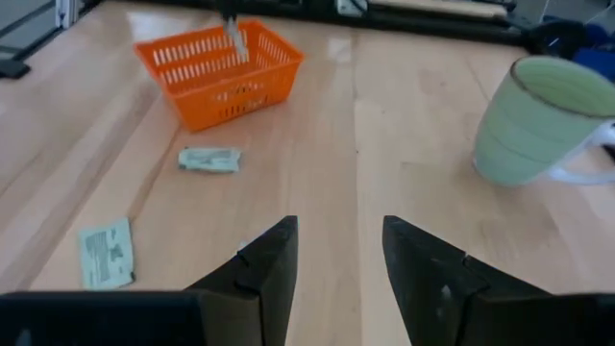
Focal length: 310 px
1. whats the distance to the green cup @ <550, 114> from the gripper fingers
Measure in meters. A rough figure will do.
0.23 m
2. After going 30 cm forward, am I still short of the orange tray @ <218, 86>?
No
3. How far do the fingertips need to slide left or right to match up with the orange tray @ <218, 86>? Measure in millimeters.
Left by 99 mm
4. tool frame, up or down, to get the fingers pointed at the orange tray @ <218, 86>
Up
